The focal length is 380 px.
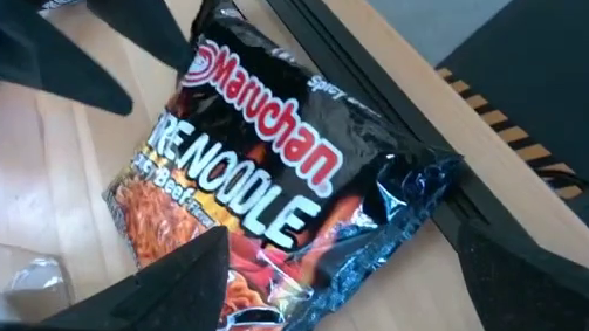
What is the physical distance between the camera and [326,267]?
0.12m

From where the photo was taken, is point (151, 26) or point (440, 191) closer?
point (440, 191)

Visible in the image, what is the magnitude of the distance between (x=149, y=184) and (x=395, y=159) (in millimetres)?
108

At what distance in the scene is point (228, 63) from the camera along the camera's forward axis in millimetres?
158

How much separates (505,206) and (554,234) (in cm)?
1.6

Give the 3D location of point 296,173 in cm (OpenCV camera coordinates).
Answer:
(0.1, 0.3, 12.2)

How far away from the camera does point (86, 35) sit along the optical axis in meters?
0.30

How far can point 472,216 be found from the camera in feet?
0.40

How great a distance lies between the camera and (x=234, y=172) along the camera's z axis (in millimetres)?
137

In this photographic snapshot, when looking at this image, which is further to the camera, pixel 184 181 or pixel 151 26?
pixel 151 26

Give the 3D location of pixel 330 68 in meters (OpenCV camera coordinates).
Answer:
(0.016, -0.043, 0.169)

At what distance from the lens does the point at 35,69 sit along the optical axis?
5.79 inches

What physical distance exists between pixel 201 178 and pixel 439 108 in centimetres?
9.6

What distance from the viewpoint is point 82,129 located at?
264mm

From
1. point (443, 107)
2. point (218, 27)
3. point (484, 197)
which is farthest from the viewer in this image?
point (218, 27)

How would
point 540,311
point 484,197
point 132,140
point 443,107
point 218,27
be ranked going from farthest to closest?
point 132,140
point 218,27
point 443,107
point 484,197
point 540,311

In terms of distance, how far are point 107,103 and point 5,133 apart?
0.23 meters

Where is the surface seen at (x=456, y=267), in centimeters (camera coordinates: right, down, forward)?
(5.6, 3.5, 12.7)

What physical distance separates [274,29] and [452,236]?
0.14 m

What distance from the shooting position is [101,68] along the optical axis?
0.15 metres

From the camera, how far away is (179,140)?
0.524ft

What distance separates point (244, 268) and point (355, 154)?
0.171 feet
